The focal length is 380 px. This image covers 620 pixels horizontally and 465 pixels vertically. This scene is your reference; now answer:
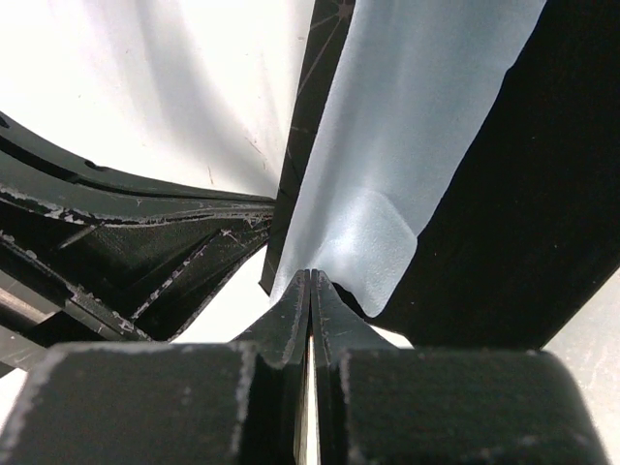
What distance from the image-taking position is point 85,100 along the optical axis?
24.4cm

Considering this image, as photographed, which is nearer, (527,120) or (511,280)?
(527,120)

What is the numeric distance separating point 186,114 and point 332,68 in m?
0.108

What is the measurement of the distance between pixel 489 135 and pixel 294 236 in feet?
0.276

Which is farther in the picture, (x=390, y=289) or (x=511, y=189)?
(x=390, y=289)

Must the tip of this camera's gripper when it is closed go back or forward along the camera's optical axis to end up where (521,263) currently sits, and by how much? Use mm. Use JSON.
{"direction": "back", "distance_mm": 24}

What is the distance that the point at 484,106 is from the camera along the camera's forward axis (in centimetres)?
11.4

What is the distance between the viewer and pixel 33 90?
0.900 ft

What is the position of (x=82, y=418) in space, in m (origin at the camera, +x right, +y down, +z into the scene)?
(-0.019, 0.015, 0.031)

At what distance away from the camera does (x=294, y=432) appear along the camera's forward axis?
0.065m

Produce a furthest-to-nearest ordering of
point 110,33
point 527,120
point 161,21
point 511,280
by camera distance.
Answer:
1. point 110,33
2. point 161,21
3. point 511,280
4. point 527,120

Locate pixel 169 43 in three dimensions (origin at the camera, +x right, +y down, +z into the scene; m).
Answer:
(-0.072, -0.095, 0.186)

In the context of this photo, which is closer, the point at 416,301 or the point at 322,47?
the point at 322,47

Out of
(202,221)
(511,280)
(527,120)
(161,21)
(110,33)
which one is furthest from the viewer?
(110,33)

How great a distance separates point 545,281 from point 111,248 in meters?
0.148

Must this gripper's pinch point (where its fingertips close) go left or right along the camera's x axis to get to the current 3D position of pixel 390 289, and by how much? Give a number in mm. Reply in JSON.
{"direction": "right", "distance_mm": 33}

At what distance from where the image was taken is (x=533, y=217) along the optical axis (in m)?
0.118

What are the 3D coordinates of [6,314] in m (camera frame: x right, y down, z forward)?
(-0.090, 0.023, 0.110)

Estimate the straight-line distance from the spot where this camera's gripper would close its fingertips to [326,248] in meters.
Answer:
0.016

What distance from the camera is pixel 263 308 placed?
228 mm

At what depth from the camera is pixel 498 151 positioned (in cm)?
11.8

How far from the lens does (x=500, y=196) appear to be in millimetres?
122

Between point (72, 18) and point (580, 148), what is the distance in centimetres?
26.5

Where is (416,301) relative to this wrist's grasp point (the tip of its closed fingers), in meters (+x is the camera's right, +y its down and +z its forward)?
(0.044, 0.011, 0.009)

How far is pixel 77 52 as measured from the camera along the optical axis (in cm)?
22.9

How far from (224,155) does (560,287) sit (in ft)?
0.517

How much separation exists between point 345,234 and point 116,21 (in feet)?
0.558
